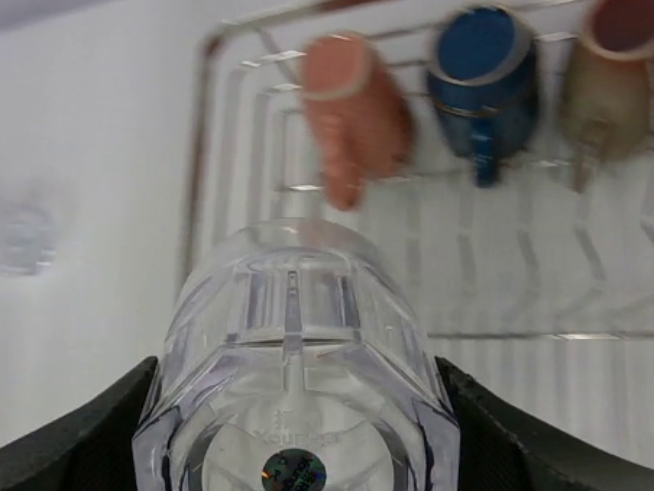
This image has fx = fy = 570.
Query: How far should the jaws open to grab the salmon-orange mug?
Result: About 6.5 cm.
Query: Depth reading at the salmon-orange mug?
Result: About 32.1 cm.
